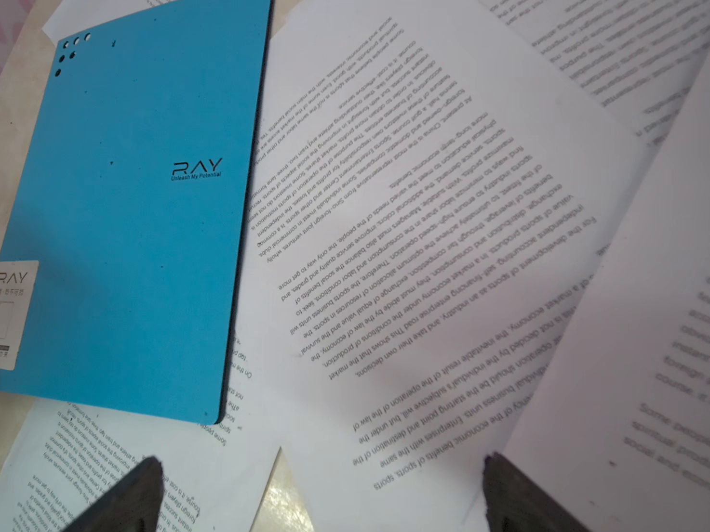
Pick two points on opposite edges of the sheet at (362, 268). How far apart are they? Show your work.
Real size: about 17.2 cm
Edge pixels: (251, 212), (547, 362)
Size in pixels = sqrt((547 - 251)^2 + (362 - 212)^2) = 332 px
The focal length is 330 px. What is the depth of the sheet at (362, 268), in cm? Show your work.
Distance from the camera = focal length * real size / size in pixels = 330 * 17.2 / 332 = 17.1 cm
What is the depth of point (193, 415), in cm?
19.1
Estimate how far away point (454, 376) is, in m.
0.148
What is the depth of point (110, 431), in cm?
21.5
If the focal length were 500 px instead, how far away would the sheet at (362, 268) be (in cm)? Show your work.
Distance from the camera = focal length * real size / size in pixels = 500 * 17.2 / 332 = 25.9 cm
